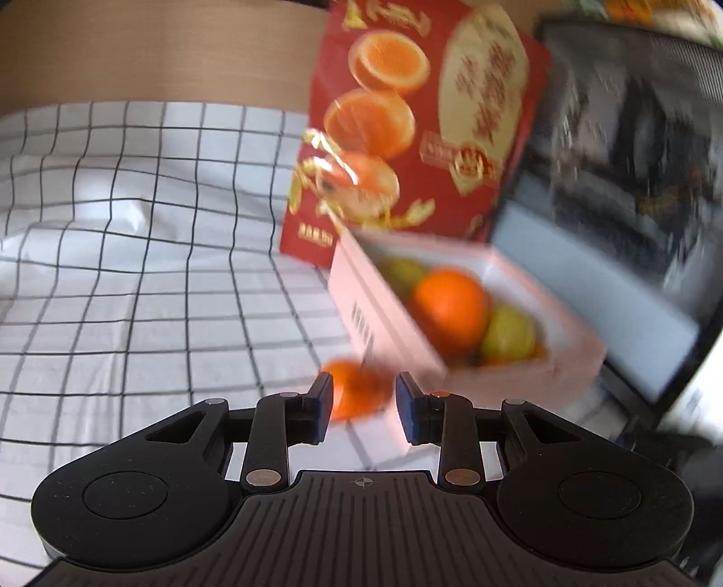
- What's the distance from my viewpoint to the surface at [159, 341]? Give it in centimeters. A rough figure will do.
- Estimated at 22 cm.
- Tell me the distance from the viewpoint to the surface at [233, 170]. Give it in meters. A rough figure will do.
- Estimated at 0.36 m.
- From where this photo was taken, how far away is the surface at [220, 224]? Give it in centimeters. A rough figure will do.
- The surface at [220, 224] sits about 33 cm away.
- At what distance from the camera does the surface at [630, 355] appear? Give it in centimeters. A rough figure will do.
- 27 cm, roughly.
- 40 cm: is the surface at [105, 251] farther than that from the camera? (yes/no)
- No.
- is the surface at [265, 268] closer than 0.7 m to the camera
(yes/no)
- Yes.
